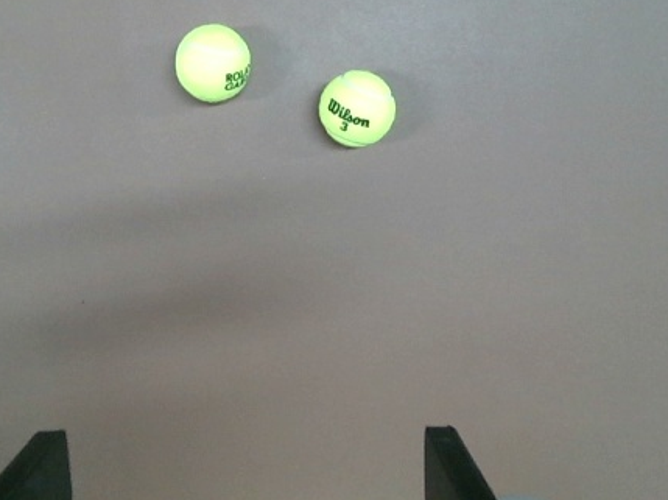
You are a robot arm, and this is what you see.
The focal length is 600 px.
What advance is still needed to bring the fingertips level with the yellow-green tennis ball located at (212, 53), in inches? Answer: 14.6 inches.
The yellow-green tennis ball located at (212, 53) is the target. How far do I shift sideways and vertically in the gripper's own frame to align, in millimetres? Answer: Left by 49 millimetres; up by 159 millimetres.
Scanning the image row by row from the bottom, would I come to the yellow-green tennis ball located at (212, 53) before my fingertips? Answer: No.
